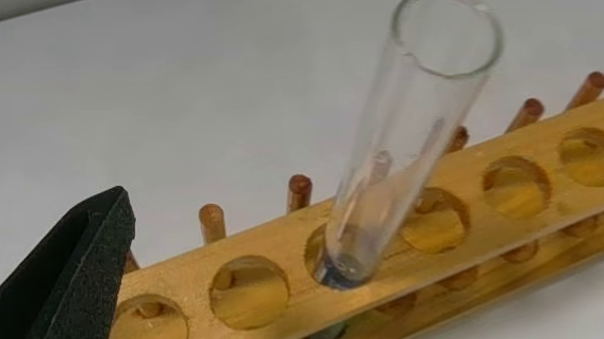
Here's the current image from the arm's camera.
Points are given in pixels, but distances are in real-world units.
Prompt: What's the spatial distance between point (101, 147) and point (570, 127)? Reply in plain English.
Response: Point (101, 147) and point (570, 127) sit about 19.9cm from each other.

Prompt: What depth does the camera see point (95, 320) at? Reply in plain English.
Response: The camera is separated from point (95, 320) by 10.0cm.

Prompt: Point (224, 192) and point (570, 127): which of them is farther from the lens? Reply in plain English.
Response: Checking point (224, 192) against point (570, 127), the farther from the camera turns out to be point (224, 192).

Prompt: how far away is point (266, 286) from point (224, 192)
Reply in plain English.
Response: Measured point to point, point (224, 192) and point (266, 286) are 11.1cm apart.

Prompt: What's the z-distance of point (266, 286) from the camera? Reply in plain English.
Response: Point (266, 286) has a depth from the camera of 19.6cm.

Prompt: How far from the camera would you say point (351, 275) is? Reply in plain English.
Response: The distance between the lens and point (351, 275) is 18.9cm.

